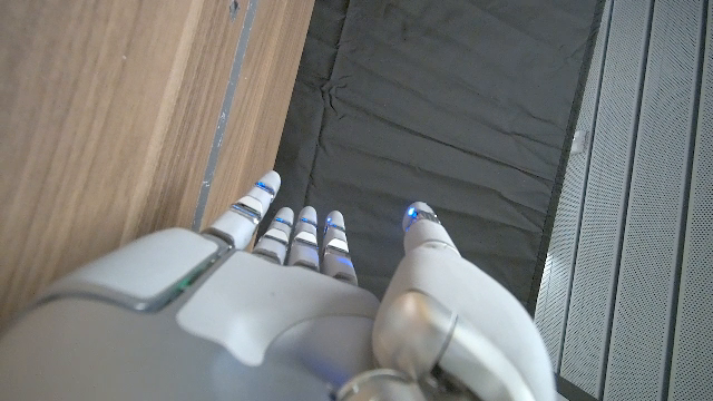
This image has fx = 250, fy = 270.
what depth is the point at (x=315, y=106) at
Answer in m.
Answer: The depth is 0.603 m.
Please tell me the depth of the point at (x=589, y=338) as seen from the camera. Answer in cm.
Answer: I'd estimate 114.9 cm.
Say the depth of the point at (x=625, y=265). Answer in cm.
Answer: 109.3 cm or so.
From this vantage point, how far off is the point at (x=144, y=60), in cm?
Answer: That's 13.5 cm.
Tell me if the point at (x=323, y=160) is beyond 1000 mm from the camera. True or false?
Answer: false
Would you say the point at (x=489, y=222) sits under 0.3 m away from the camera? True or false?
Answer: false
